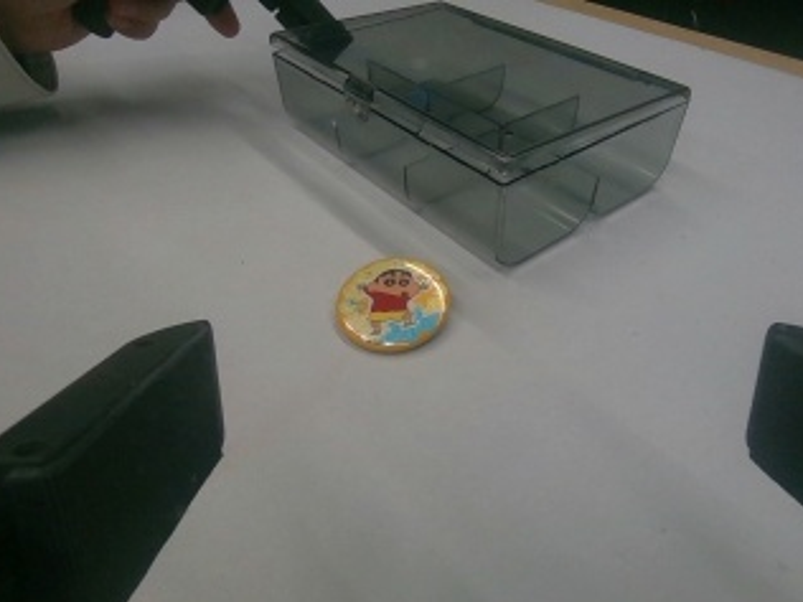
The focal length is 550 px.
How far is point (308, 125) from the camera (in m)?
0.310
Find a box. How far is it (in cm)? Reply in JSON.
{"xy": [443, 133], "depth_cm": 21.9}
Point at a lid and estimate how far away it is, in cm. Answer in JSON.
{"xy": [509, 97], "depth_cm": 34.1}
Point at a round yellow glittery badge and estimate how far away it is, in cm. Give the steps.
Pixel: (392, 301)
Endpoints: (336, 306), (448, 306)
Apparent span = 448 − 336 = 112 px
True span ≈ 4.2 cm
Distance from the camera = focal length × true span / apparent span = 550 × 4.2 / 112 = 20.6 cm
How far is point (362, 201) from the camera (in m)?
0.274
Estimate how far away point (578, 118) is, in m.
0.309
